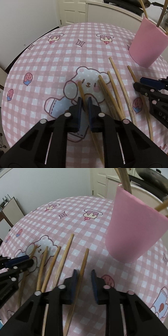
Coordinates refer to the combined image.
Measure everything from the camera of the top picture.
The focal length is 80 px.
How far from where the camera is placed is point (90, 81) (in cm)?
14.1

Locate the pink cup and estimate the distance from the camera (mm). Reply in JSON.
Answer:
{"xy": [148, 45], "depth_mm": 107}

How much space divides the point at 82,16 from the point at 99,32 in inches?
40.35

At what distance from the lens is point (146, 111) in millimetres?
115

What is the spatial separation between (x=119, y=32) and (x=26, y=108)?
337 millimetres

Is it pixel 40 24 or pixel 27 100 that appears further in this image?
pixel 40 24

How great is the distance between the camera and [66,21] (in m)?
1.074

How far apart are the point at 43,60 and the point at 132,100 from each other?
20.2 centimetres

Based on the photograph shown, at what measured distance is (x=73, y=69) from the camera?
15.0 centimetres

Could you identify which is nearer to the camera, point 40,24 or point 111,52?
point 111,52

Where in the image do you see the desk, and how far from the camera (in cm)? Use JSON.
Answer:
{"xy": [58, 58], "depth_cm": 16.2}

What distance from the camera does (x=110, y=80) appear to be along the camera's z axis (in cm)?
14.1

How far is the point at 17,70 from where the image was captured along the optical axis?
150mm

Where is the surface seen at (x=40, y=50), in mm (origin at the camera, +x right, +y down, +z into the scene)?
(-113, -85, 174)

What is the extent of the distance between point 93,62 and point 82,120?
11.2 centimetres

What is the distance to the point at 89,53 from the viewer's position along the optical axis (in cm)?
16.8

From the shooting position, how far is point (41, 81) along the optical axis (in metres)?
0.139

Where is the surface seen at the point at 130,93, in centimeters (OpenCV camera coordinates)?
(8.7, 2.0, 13.1)

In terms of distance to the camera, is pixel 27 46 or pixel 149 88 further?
pixel 27 46
